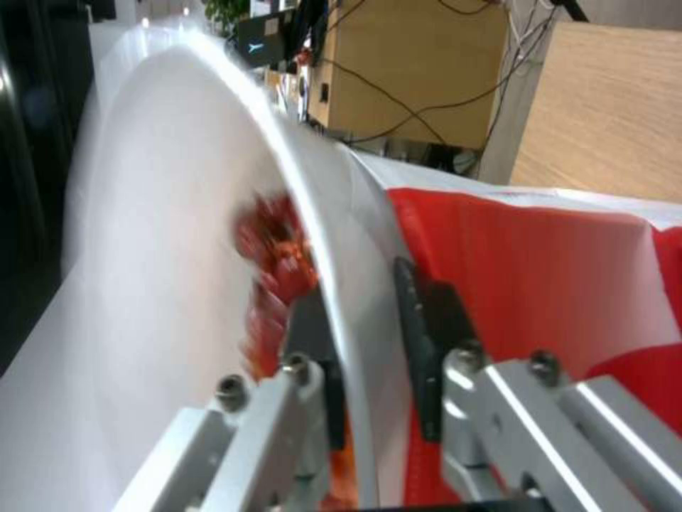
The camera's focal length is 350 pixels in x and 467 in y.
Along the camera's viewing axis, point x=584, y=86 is 36 centimetres out.
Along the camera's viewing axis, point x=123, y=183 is 17 centimetres out.
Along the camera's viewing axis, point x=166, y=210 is 19 centimetres out.
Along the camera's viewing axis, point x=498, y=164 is 155 centimetres out.
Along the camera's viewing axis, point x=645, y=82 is 30 centimetres out.
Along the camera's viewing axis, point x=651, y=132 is 30 centimetres out.
